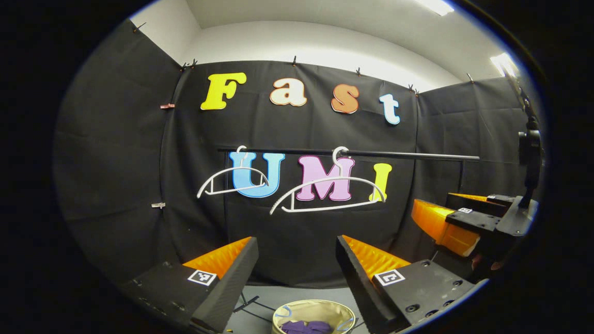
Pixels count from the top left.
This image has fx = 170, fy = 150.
point (168, 132) depth (from camera)	835 mm.
measured depth of point (337, 115)	1003 mm.
point (345, 70) distance to camera	992 mm.
distance camera to point (357, 111)	1009 mm.
point (337, 115)–point (168, 132) distance	1146 mm.
depth of point (223, 126)	930 mm.
